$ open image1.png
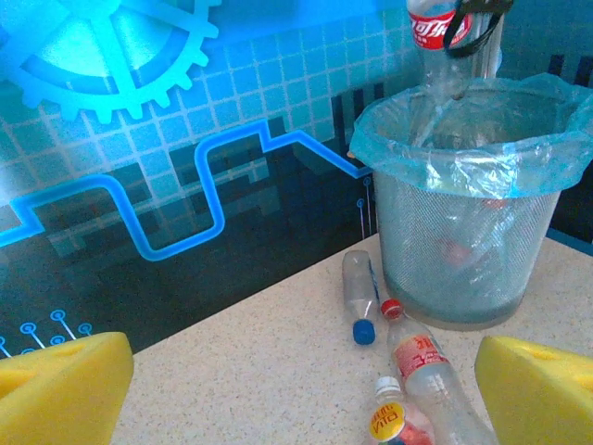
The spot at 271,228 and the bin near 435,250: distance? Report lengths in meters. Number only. 0.271
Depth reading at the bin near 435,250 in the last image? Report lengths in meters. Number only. 0.456
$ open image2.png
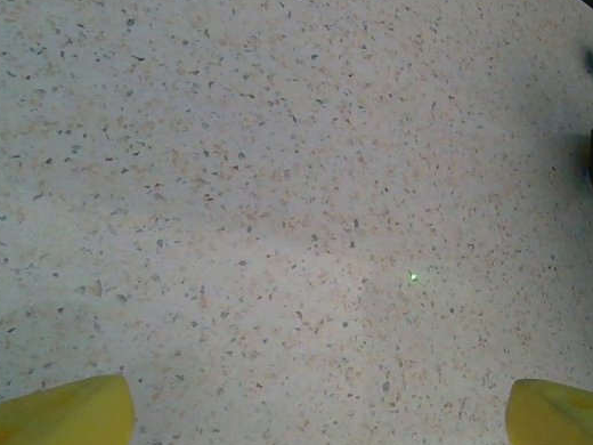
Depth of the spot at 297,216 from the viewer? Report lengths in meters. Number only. 0.215
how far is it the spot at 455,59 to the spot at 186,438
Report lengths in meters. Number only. 0.275
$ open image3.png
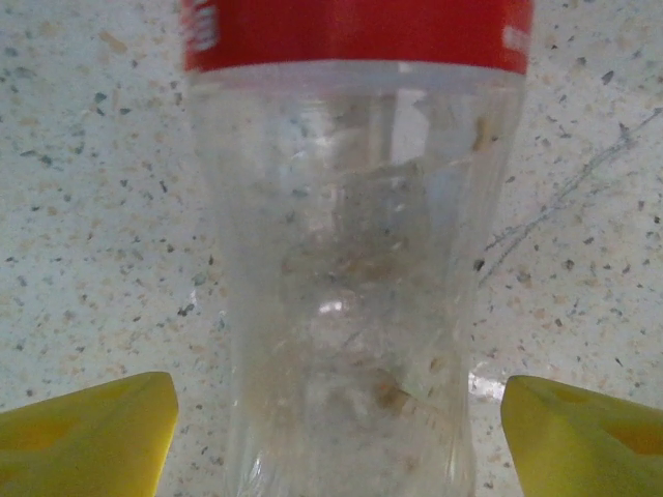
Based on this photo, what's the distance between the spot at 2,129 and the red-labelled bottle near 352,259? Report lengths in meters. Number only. 0.106
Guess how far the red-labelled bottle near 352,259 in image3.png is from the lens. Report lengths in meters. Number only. 0.119
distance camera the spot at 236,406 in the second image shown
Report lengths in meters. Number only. 0.183
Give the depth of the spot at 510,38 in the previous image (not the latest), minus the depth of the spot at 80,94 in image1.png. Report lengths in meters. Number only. -0.071
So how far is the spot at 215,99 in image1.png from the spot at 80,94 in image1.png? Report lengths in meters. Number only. 0.158
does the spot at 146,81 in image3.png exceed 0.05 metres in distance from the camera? yep
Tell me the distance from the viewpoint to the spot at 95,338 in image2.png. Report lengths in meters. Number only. 0.164
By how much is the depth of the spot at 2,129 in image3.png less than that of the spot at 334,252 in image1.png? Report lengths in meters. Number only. 0.597
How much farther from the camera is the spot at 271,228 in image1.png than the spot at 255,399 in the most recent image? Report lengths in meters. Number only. 0.477
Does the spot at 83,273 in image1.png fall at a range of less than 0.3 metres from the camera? nope
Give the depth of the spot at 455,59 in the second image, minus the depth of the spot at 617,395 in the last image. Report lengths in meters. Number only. 0.159
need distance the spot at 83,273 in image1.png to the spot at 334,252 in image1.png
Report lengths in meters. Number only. 0.426
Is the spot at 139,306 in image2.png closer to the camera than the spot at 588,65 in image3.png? nope
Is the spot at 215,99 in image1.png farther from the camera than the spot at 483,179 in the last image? yep
